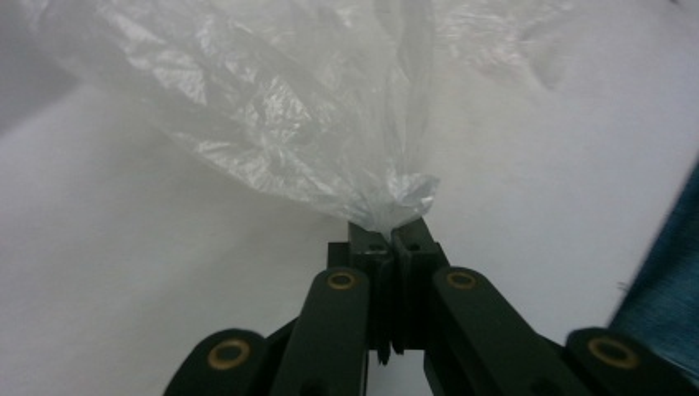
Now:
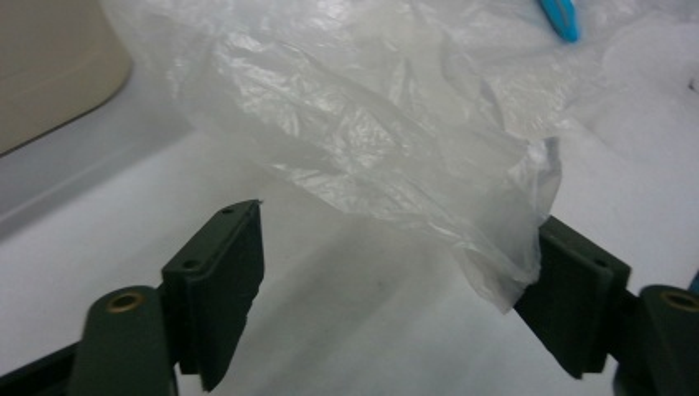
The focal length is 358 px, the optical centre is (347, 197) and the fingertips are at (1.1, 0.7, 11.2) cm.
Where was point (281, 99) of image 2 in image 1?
[183, 57]
